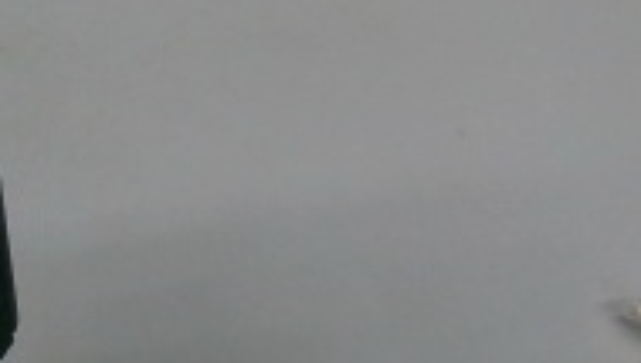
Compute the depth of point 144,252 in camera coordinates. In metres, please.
about 0.181 metres
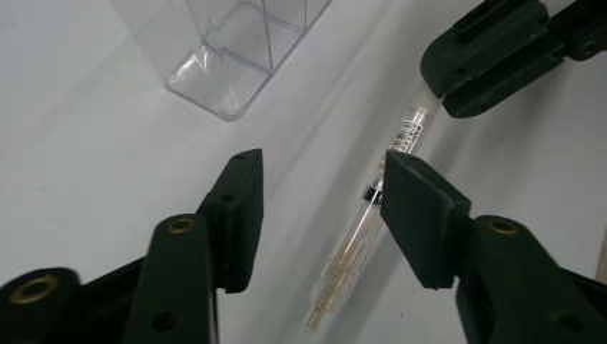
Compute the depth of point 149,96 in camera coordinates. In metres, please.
about 0.195 metres
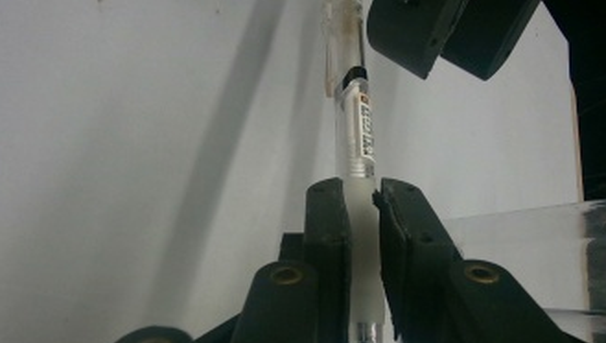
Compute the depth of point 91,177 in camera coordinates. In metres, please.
about 0.118 metres
